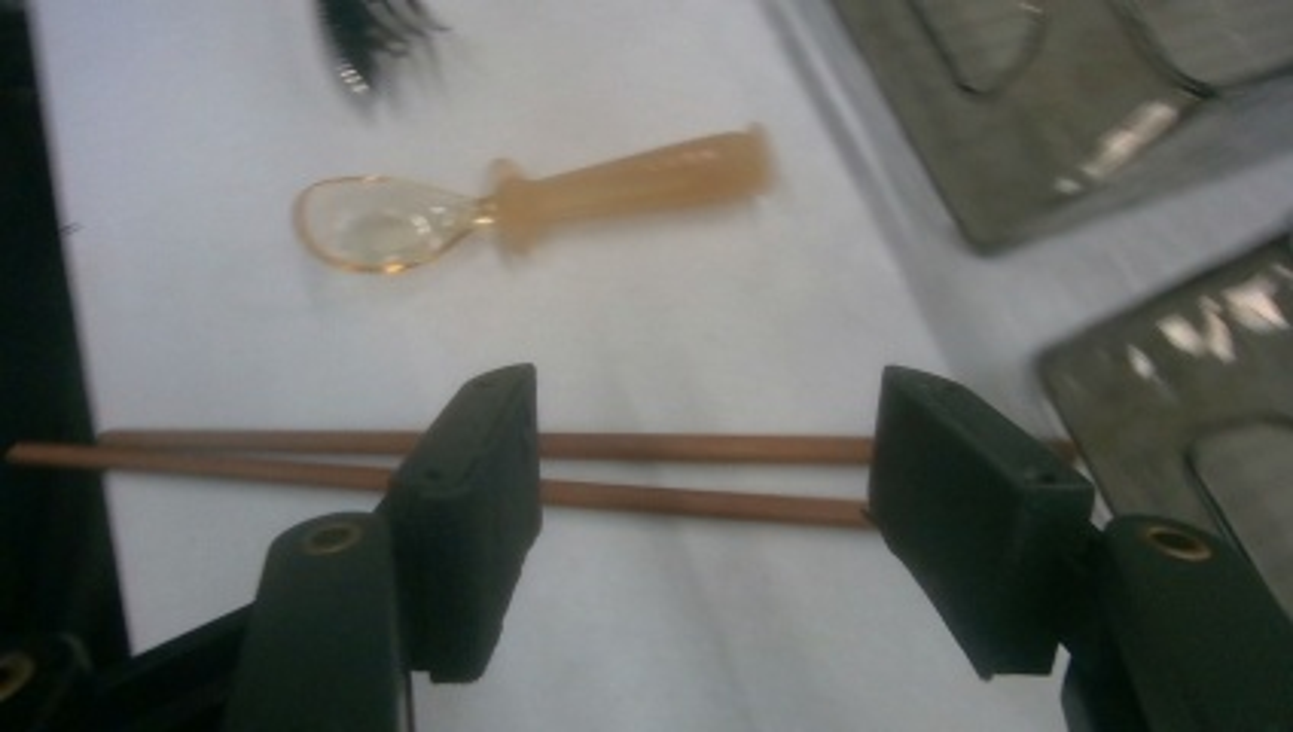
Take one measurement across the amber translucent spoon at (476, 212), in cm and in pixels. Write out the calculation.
Physical size ≈ 13.6 cm
Endpoints: (300, 233), (767, 178)
Size in the image = sqrt((767 - 300)^2 + (233 - 178)^2) = 470 px
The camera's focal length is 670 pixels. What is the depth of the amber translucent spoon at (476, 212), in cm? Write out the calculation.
Distance from the camera = focal length * physical size / size in the image = 670 * 13.6 / 470 = 19.4 cm
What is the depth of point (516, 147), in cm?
19.9
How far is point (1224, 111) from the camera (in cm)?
14.3
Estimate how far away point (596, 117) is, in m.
0.205
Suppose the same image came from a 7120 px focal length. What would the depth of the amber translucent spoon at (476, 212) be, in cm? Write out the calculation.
Distance from the camera = focal length * physical size / size in the image = 7120 * 13.6 / 470 = 206.0 cm
